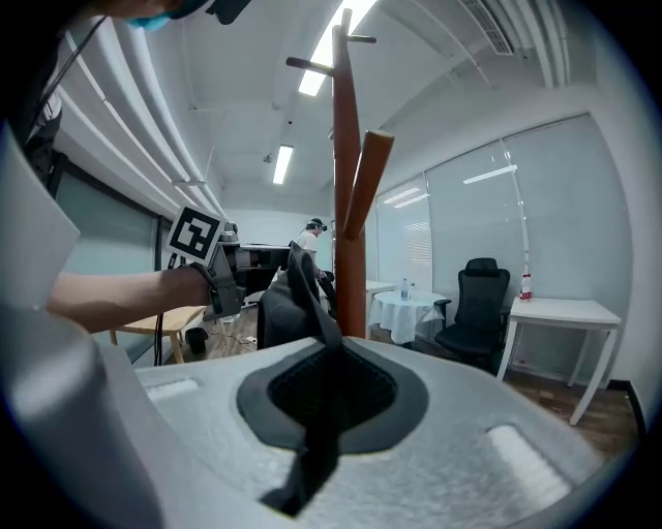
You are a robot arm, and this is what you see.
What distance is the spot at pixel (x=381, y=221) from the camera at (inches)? 108.7 in
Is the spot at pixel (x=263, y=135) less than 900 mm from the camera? no
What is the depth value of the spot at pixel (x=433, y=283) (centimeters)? 182.6 cm
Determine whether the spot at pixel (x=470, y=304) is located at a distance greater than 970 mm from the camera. yes
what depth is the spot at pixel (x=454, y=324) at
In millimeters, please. 1290 mm
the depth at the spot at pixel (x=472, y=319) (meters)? 1.177 m
